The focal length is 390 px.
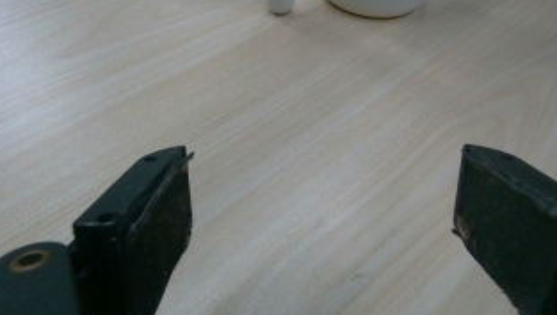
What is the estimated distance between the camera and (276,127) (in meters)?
0.18

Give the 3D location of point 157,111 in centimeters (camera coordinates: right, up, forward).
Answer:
(-5.6, 2.2, 18.1)

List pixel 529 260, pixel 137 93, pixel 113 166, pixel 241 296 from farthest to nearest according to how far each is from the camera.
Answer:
pixel 137 93 > pixel 113 166 > pixel 241 296 > pixel 529 260

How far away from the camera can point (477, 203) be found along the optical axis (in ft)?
0.29

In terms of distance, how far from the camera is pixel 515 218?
2.98 inches

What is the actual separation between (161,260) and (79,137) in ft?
0.37

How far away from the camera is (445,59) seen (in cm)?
21.1

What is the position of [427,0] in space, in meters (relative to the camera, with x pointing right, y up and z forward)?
(0.100, 0.105, 0.250)

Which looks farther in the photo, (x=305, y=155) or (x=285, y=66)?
(x=285, y=66)

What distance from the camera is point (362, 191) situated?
0.15 metres

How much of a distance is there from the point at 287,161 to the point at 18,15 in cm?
19.0

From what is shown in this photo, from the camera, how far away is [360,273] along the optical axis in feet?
0.44

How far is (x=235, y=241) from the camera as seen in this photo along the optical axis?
14.1 cm

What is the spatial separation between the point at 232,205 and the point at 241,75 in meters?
0.08

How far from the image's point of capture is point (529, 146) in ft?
0.56

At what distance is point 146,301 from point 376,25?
208 mm

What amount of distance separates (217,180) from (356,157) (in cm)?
5.9

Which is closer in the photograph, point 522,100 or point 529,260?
point 529,260

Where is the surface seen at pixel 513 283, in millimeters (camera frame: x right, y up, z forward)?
(48, -26, 77)

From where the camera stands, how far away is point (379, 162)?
0.16 meters

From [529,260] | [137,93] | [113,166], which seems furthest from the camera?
[137,93]

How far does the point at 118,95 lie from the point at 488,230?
6.58 inches

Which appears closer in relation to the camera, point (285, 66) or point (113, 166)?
point (113, 166)
